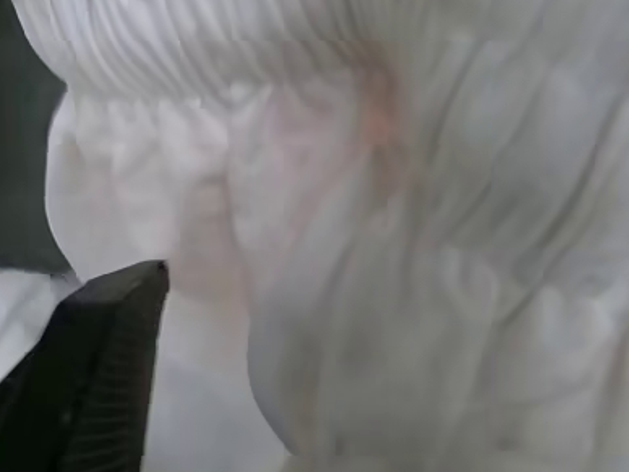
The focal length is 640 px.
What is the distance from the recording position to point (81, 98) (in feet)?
0.376

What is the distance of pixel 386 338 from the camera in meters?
0.069

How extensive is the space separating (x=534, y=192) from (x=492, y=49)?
0.047ft

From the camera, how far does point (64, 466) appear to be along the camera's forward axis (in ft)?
0.202

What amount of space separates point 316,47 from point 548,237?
0.041 meters

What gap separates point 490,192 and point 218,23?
0.163ft

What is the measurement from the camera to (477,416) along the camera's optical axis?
0.064 metres

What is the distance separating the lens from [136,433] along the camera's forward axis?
0.080m

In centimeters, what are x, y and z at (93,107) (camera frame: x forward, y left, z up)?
(11.4, 4.0, 2.3)

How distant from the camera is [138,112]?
109 mm

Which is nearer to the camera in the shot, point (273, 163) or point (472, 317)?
point (472, 317)

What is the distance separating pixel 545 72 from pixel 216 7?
0.163ft

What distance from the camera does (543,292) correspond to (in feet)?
0.211

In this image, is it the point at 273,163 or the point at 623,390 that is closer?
the point at 623,390

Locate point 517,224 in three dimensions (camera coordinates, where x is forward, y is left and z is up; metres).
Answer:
(0.064, -0.020, 0.001)

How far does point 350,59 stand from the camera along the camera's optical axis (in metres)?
0.084

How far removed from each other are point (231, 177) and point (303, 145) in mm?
15

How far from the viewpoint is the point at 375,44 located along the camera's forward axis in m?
0.079

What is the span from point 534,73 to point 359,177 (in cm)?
2.7

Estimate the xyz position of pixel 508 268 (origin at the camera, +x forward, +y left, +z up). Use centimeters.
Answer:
(6.5, -1.9, -0.3)
